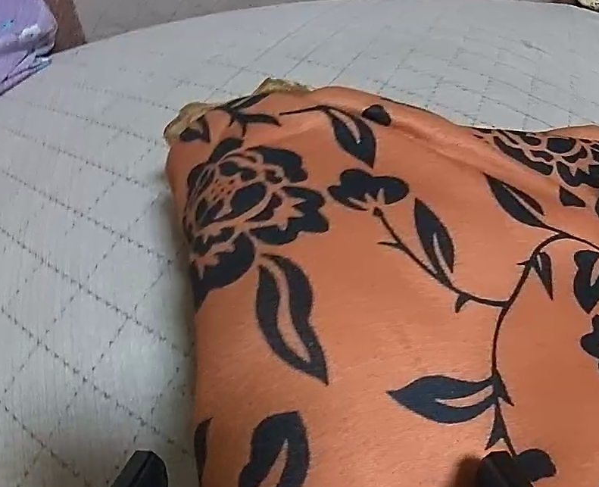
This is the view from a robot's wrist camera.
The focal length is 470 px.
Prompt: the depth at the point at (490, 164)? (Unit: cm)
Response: I'd say 16.1 centimetres.

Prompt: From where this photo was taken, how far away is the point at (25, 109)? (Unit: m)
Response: Somewhere near 0.340 metres.

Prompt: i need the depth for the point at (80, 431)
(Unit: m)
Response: That's 0.158 metres.

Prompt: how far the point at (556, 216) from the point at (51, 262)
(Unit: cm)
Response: Somewhere around 23.1 centimetres.

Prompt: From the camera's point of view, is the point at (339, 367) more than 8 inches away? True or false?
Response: False.

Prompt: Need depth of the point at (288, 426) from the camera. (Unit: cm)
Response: 10.3 centimetres, roughly.

